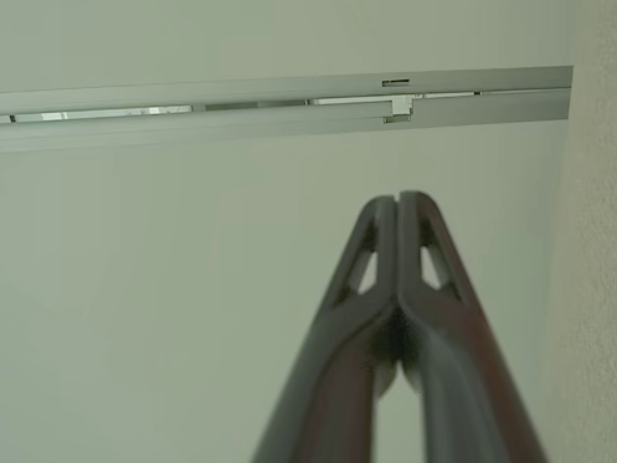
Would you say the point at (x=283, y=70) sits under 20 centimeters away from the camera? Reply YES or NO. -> NO
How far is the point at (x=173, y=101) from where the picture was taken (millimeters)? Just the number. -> 499
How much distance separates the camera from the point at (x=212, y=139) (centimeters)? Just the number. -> 51
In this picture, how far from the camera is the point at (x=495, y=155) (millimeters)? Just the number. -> 550
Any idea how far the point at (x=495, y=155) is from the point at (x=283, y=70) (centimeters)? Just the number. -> 21
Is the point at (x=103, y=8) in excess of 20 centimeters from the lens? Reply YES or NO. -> YES
